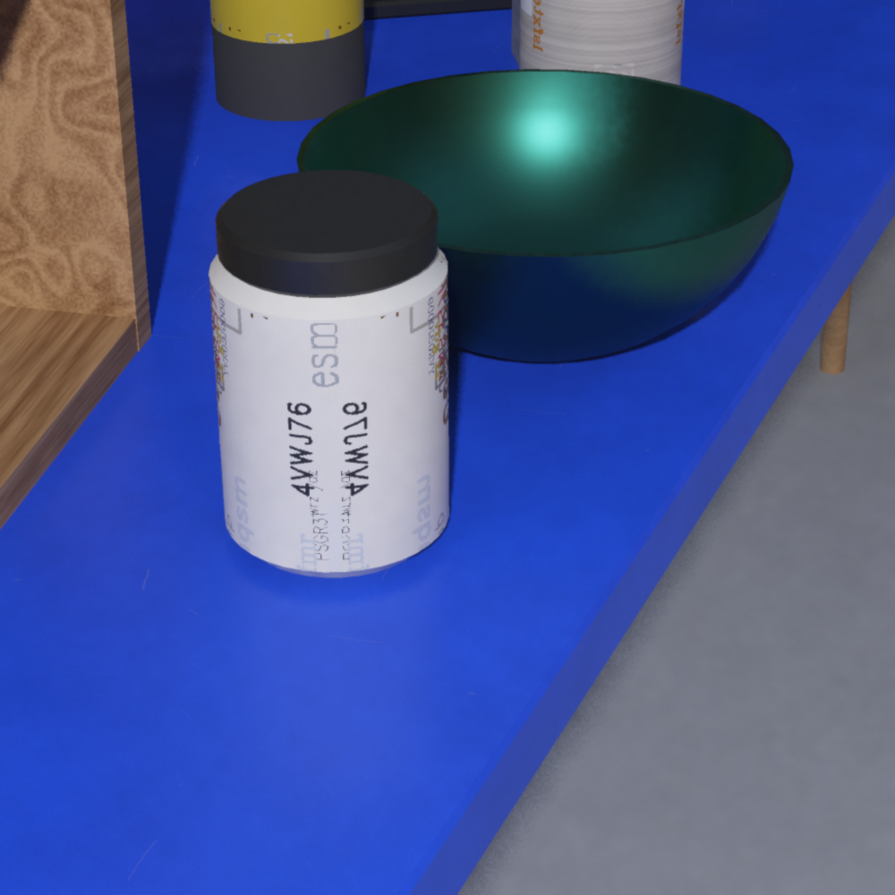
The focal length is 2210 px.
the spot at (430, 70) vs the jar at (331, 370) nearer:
jar at (331, 370)
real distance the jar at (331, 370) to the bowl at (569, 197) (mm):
291
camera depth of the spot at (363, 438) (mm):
700
